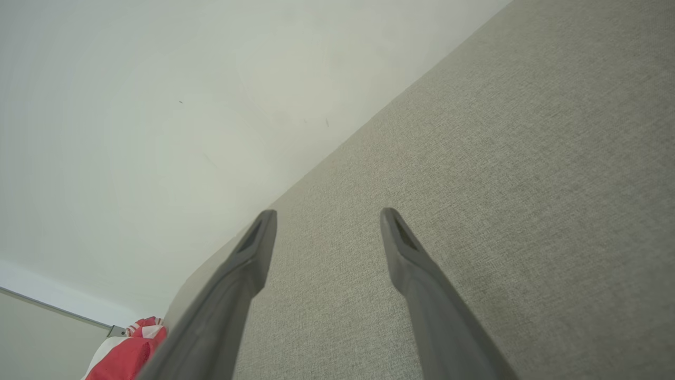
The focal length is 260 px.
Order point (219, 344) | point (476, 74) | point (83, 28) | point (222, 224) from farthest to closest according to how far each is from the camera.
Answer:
point (222, 224), point (83, 28), point (476, 74), point (219, 344)

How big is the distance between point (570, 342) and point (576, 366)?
1.0cm

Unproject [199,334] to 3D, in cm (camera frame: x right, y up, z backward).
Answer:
(-3.3, -3.0, -6.0)

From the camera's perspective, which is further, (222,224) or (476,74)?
(222,224)

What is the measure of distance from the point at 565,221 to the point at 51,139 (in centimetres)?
96.8

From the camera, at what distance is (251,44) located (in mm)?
482

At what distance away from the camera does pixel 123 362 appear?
40.4 cm

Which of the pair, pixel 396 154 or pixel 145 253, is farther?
pixel 145 253

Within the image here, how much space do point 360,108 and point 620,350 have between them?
541mm

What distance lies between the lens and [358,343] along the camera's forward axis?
0.613 feet

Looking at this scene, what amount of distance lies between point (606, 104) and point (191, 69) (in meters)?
0.624

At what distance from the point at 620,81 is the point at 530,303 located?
6.13 inches

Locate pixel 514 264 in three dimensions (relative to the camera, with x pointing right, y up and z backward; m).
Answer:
(0.101, -0.031, -0.145)

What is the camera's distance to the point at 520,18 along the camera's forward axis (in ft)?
0.898

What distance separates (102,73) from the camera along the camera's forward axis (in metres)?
0.510

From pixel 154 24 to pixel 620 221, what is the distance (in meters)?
0.687

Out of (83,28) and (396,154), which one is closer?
(396,154)

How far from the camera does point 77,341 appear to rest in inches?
36.02

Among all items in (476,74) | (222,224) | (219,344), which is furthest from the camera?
(222,224)

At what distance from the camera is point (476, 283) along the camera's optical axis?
15.4cm

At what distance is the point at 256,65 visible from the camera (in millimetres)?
506

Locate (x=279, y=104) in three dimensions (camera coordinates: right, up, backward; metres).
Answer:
(-0.127, 0.228, -0.553)

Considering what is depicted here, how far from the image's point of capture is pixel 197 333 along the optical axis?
60 millimetres
